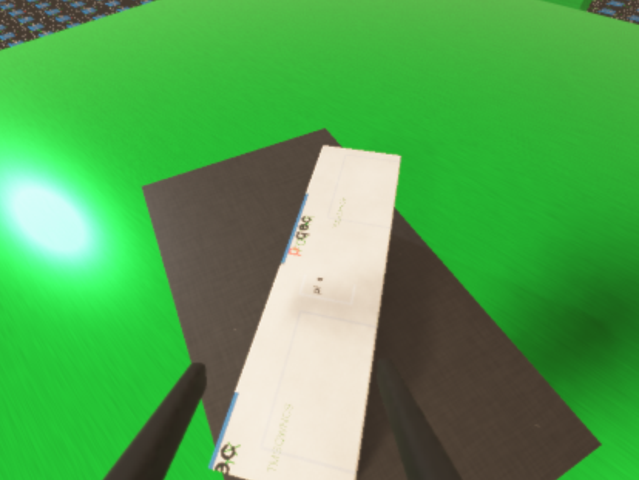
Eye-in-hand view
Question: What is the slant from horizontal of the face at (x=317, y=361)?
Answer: approximately 0°

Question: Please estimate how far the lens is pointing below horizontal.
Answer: approximately 52°

